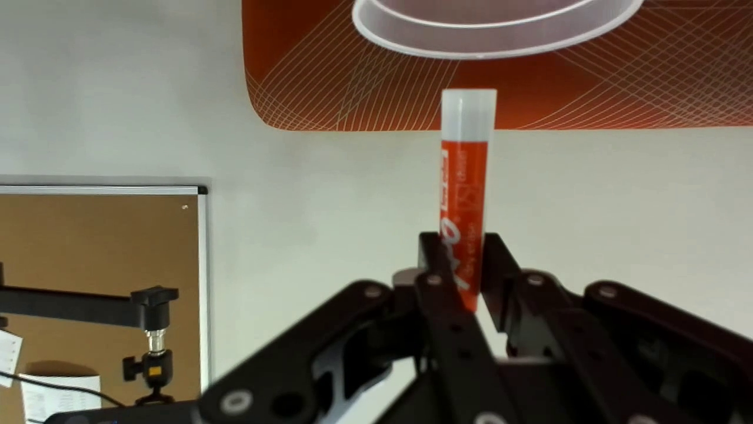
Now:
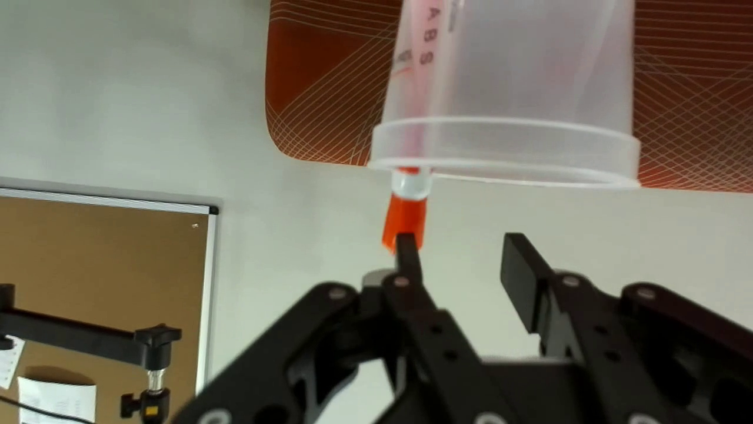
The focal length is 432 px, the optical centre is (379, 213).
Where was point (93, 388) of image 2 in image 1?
[96, 379]
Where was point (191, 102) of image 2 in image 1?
[169, 81]
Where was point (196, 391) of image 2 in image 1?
[203, 377]
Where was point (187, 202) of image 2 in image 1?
[175, 184]
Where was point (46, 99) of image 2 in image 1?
[18, 90]
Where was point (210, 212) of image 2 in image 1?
[199, 192]
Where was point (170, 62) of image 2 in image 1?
[143, 41]
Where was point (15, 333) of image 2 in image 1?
[9, 309]
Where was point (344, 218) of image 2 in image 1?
[335, 187]
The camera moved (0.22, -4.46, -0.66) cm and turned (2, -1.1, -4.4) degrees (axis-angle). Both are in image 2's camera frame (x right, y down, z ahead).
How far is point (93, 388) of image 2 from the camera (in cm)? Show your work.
Match in image 1: (96, 379)
Lens distortion: small
Without the rotation = (96, 379) rotated by (-2, 1.1, 4.4) degrees = (92, 372)
Disparity in y = 372 − 388 = -16 px
Pixels from centre = 372 − 213 = 159 px
Depth = (focal length × move down − pixels from centre × move ahead) / disparity = (432 × (-4.46) − 159 × (-0.66)) / (-16) = (-1926.72 − (-104.94)) / (-16) = -1821.78 / (-16) = 113.9 cm
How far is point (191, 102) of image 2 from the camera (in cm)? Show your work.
Match in image 1: (169, 81)
Lens distortion: small
Without the rotation = (169, 81) rotated by (-2, 1.1, 4.4) degrees = (191, 83)
Disparity in y = 83 − 102 = -19 px
Pixels from centre = 83 − 213 = -130 px
Depth = (focal length × move down − pixels from centre × move ahead) / disparity = (432 × (-4.46) − (-130) × (-0.66)) / (-19) = (-1926.72 − 85.8) / (-19) = -2012.52 / (-19) = 105.9 cm
